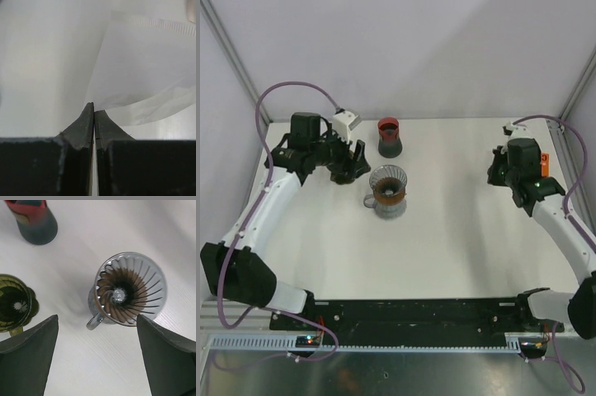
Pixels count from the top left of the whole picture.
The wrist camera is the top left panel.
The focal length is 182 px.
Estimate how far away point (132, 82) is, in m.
0.309
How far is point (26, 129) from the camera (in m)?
0.357
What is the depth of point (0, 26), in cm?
39.4
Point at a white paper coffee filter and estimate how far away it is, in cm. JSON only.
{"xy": [158, 71], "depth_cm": 29.9}
